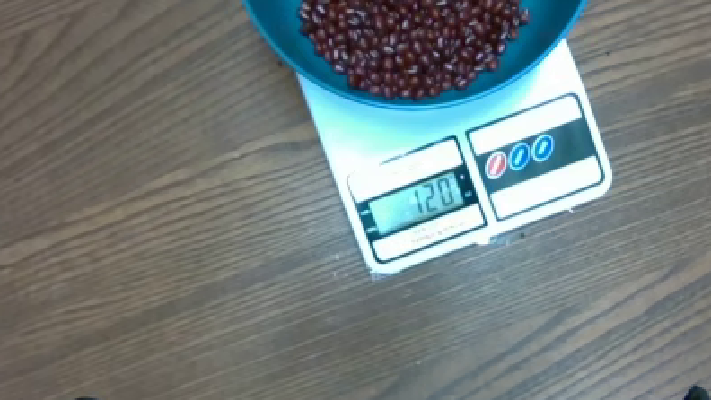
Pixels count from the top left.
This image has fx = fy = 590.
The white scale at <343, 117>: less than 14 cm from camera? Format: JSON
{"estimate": false}

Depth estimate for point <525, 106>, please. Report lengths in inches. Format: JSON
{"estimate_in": 13.1}

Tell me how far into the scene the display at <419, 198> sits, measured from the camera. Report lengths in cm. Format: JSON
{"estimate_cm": 33.7}

